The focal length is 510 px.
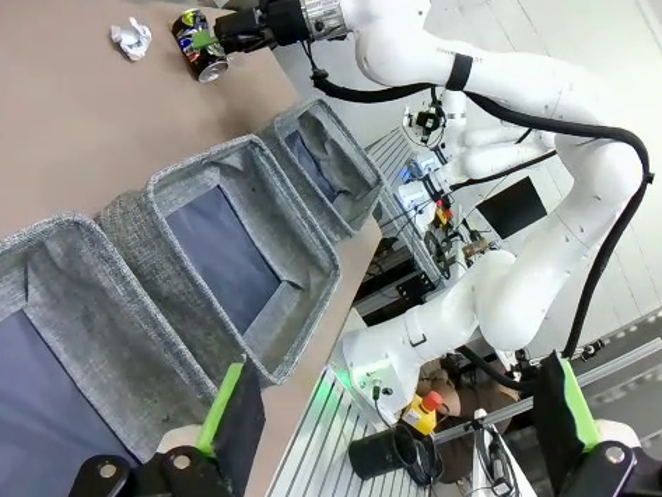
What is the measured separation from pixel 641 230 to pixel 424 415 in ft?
10.102

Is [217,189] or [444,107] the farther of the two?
[444,107]

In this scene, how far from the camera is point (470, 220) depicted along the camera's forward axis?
9.557ft

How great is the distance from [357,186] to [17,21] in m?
0.705

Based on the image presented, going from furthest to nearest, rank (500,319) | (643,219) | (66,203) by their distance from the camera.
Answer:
(643,219) → (500,319) → (66,203)

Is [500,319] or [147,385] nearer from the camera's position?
[147,385]

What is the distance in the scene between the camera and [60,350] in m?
0.347

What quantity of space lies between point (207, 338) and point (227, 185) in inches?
10.82

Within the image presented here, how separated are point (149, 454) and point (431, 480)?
872mm

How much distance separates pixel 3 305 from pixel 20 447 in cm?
10.2

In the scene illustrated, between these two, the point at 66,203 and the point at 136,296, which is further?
the point at 66,203

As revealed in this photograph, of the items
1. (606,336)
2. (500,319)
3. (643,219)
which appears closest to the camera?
(500,319)

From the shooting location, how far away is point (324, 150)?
3.200 ft

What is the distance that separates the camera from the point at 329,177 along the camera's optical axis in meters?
0.995

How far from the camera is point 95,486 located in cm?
9.2

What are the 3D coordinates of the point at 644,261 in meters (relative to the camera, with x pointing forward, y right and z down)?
(3.345, 2.371, 0.105)

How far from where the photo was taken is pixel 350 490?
0.839 m

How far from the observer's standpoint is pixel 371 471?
87.3 centimetres

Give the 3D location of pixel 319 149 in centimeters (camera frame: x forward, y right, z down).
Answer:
(97.7, -2.3, -19.3)

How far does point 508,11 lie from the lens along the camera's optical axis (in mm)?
3071

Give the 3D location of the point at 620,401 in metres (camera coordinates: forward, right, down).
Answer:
(3.071, 2.029, 1.097)

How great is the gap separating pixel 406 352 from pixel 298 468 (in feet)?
1.077

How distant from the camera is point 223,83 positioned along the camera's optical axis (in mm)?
804
